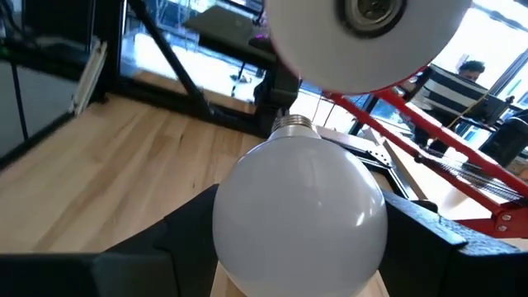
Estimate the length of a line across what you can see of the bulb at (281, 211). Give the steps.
Actual size ≈ 5.0 cm
Edge pixels: (231, 171), (368, 279)
Apparent size = √((368 − 231)² + (279 − 171)²) = 174 px
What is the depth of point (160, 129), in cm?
55.8
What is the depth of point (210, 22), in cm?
100.8
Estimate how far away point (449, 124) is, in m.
2.220
